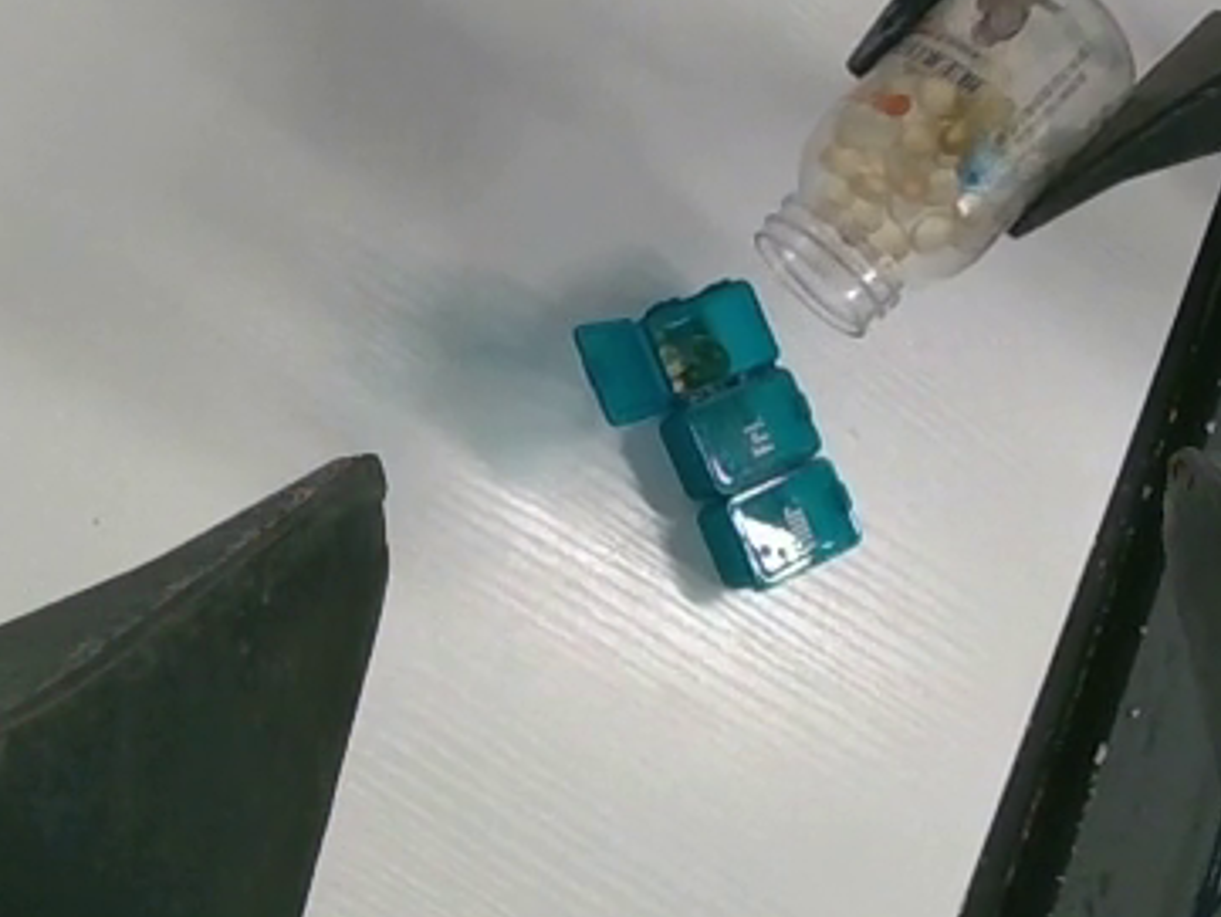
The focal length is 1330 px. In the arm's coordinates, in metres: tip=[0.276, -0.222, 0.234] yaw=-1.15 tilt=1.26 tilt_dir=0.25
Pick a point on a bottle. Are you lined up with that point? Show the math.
Bottle: at (935, 150)
Where the gripper would land, going straight down: (378, 657)
Error right in the image ≈ 0.087 m
Error up in the image ≈ 0.102 m
Image right, in the arm's axes = (cos(yaw), sin(yaw)) = (cos(-1.15), sin(-1.15)) = (0.408, -0.913)
Image up, in the arm's axes = (-sin(yaw), cos(yaw)) = (0.913, 0.408)
Move = error right × image right + error up × image up = 0.087 × (0.408, -0.913) + 0.102 × (0.913, 0.408) = (0.129, -0.038) m
New position = tip + move = (0.276, -0.222) + (0.129, -0.038) = (0.405, -0.260) m
Distance to move = √(0.129² + (-0.038)²) = 0.134 m
Lined up (within 0.02 m)? 0.134 ≥ 0.02, so no
